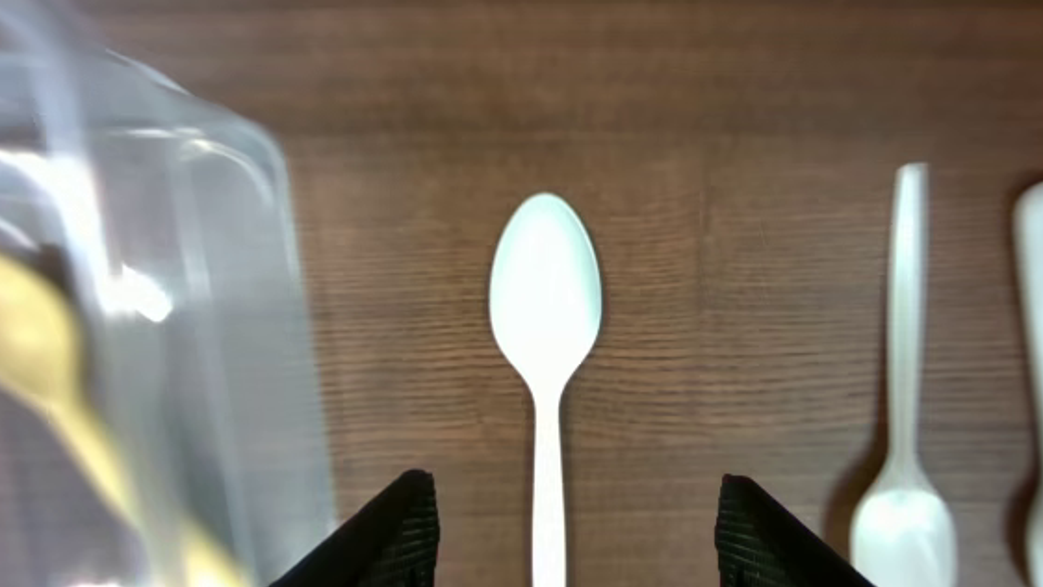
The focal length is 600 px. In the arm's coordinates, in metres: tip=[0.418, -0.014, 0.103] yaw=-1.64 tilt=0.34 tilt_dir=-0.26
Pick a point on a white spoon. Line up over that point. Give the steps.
White spoon: at (546, 279)
Going straight down, the gripper lands at: (554, 352)
Error right in the picture: about -0.003 m
Error up in the picture: about 0.025 m
Picture right, in the arm's axes = (cos(yaw), sin(yaw)) = (cos(-1.64), sin(-1.64)) = (-0.069, -0.998)
Picture up, in the arm's axes = (-sin(yaw), cos(yaw)) = (0.998, -0.069)
Move = error right * picture right + error up * picture up = -0.003 * (-0.069, -0.998) + 0.025 * (0.998, -0.069) = (0.025, 0.001) m
New position = tip + move = (0.418, -0.014) + (0.025, 0.001) = (0.443, -0.013) m
Distance to move = sqrt(0.025^2 + 0.001^2) = 0.025 m
Already lined up (within 0.02 m)? 0.025 >= 0.02, so no
